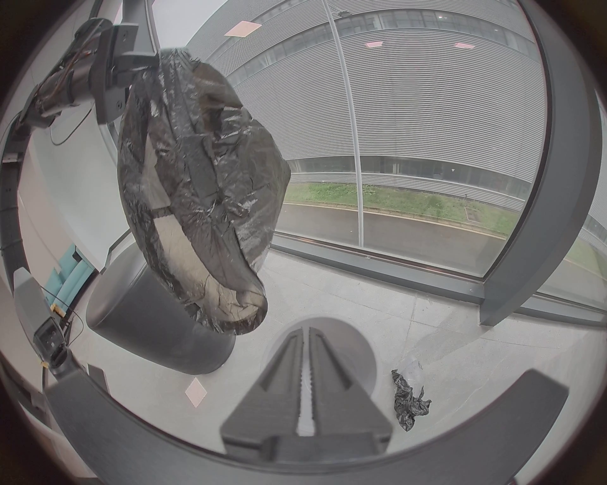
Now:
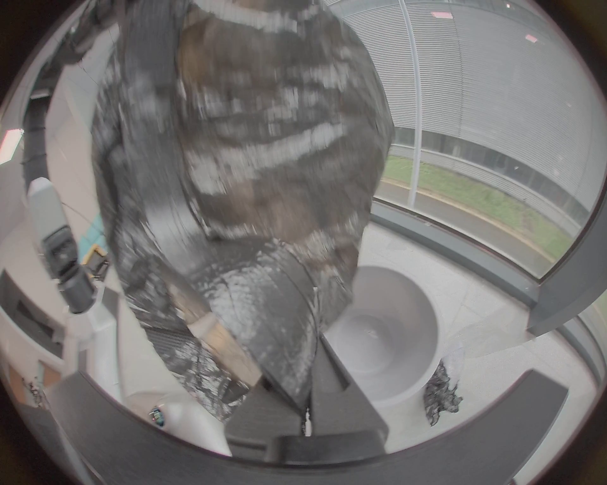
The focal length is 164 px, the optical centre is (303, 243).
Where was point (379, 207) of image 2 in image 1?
[323, 249]
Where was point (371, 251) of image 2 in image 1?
[322, 294]
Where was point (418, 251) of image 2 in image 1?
[363, 283]
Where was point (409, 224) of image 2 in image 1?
[350, 260]
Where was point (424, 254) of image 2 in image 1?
[368, 284]
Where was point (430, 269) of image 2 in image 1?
[376, 297]
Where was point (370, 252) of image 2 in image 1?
[321, 295]
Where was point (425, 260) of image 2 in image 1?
[370, 290]
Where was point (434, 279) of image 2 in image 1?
[381, 305]
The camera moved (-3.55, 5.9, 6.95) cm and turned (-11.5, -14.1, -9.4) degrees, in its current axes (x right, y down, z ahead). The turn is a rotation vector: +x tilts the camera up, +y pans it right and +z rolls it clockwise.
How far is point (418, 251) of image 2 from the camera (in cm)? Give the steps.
Same point in image 1: (363, 283)
Lens distortion: too large to triangulate
Depth ≈ 50.0 cm
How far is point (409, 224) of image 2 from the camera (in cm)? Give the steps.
Same point in image 1: (350, 260)
Lens distortion: too large to triangulate
Depth ≈ 52.9 cm
